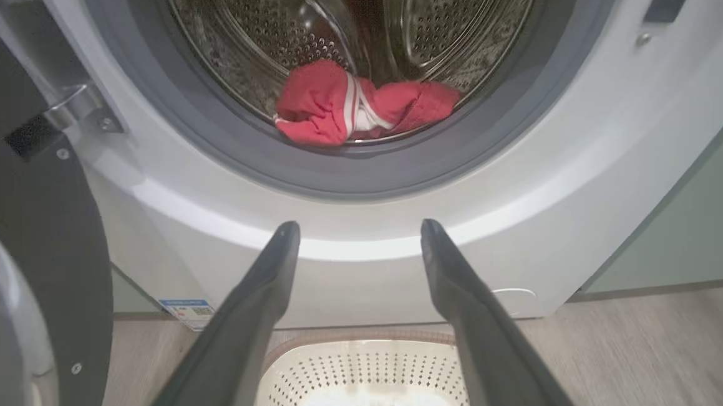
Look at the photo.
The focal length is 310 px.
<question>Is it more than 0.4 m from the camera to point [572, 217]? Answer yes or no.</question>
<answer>no</answer>
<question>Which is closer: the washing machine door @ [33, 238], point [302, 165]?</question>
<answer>the washing machine door @ [33, 238]</answer>
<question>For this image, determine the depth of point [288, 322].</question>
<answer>roughly 0.506 m</answer>
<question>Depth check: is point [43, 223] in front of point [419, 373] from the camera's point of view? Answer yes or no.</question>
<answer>yes</answer>
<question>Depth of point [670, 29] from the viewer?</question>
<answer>roughly 0.203 m</answer>
